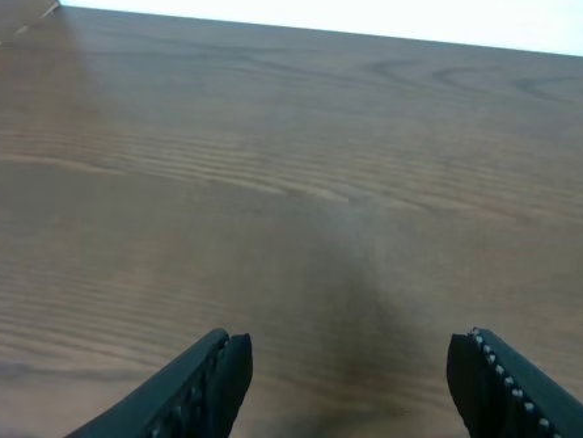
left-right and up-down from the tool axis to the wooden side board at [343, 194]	0.008 m left and 0.105 m down
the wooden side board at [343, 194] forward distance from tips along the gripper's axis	0.309 m
